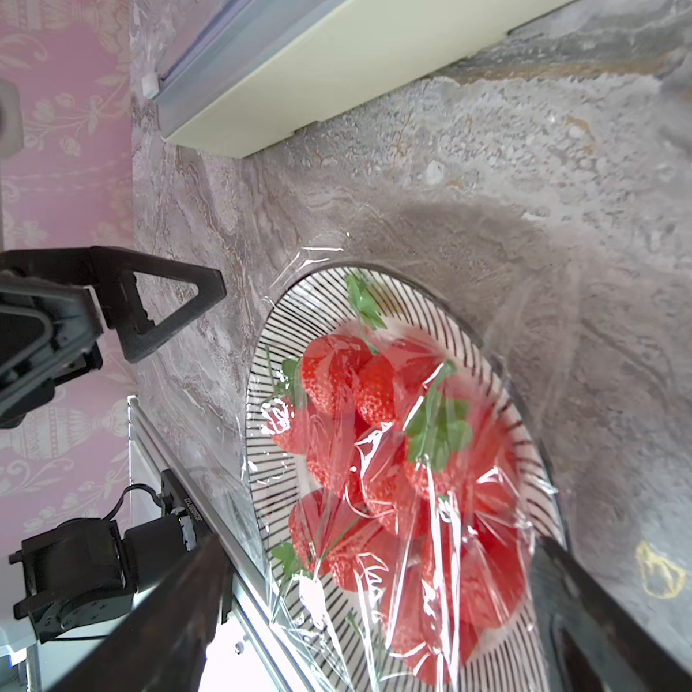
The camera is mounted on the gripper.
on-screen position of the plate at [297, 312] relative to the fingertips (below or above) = above
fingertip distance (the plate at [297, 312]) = 135 millimeters
